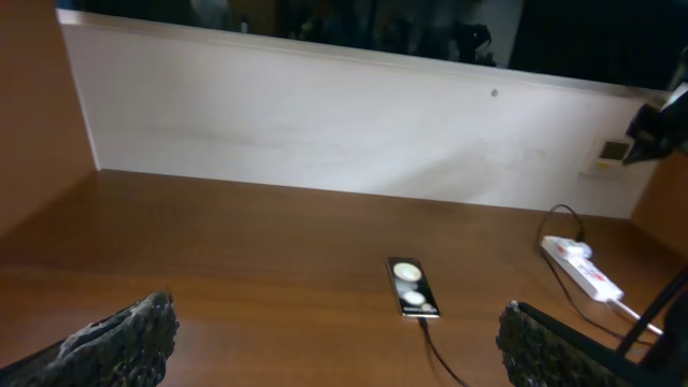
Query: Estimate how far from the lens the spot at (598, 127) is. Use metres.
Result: Estimated at 0.988 m.
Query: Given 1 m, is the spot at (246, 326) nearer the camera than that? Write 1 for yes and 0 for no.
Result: 1
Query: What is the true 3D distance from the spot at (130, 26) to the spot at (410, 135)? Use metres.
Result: 0.731 m or so.
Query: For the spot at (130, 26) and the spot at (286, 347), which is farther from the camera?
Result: My answer is the spot at (130, 26).
